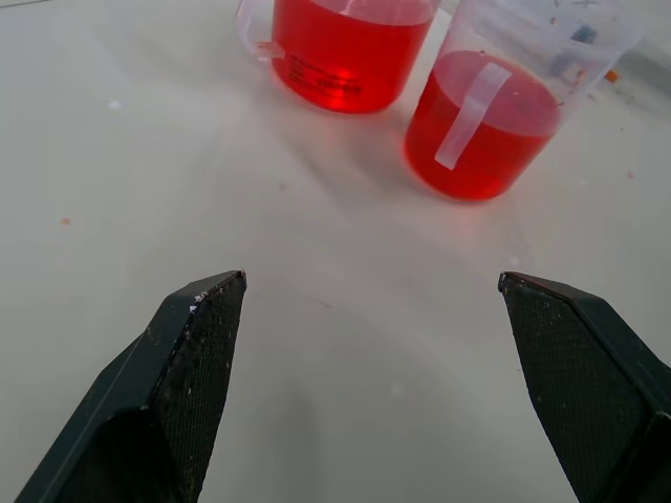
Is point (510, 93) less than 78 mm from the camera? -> no
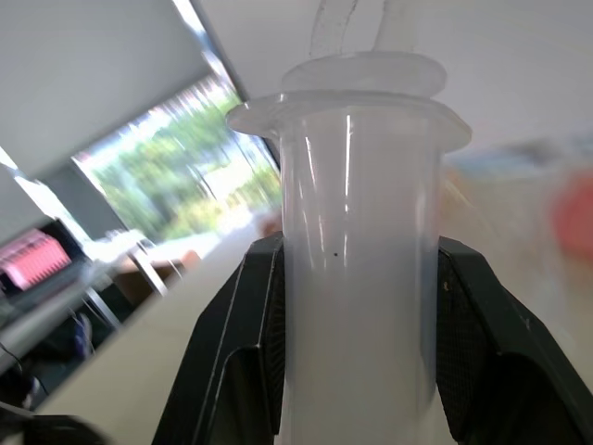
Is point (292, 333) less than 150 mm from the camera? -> yes
